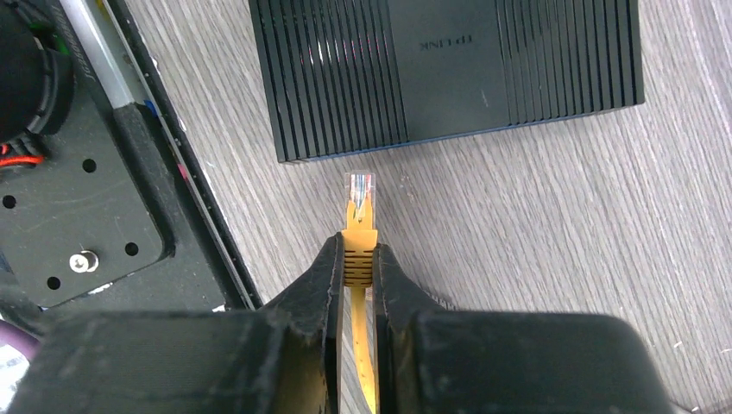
- What's the distance from my viewpoint to the spot at (488,159)?
(A) 167 millimetres (B) 315 millimetres
- A
- how far away is the switch seen at (449,68) from the camera in this shot
(A) 137 millimetres (B) 81 millimetres
- A
- Range to the plug seen at (360,191)?
(A) 136 millimetres (B) 285 millimetres
- A
- So how far away from us is the spot at (647,82) in this picture?
(A) 162 millimetres (B) 75 millimetres (C) 35 millimetres (D) 16 millimetres
- A
- Compute the depth difference, the spot at (442,173) minus the spot at (305,368).
(A) 260 millimetres (B) 119 millimetres
- B
